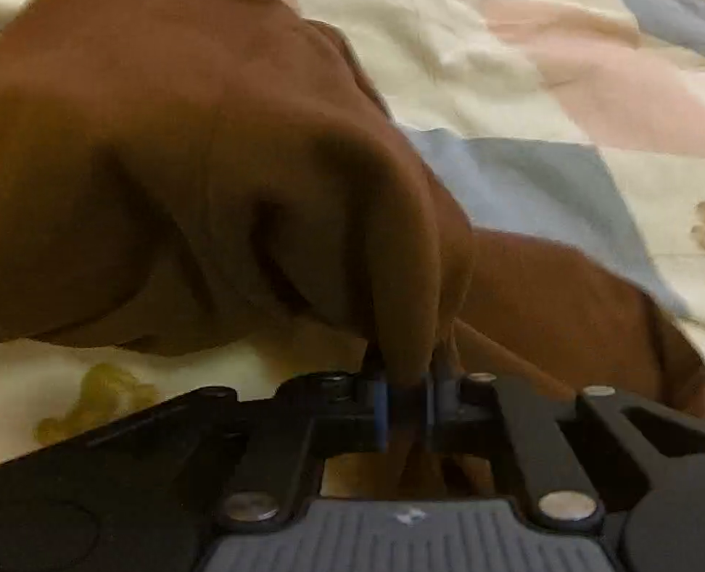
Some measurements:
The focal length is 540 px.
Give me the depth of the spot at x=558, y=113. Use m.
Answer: 0.285 meters
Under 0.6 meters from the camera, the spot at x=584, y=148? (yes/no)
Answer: yes
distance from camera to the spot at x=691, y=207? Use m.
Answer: 0.289 meters
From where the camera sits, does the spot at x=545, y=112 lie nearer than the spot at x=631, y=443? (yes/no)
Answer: no
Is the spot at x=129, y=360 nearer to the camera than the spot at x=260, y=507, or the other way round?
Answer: the spot at x=260, y=507
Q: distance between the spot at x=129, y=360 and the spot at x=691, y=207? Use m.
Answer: 0.319 meters
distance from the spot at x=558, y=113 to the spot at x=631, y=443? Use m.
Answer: 0.258 meters
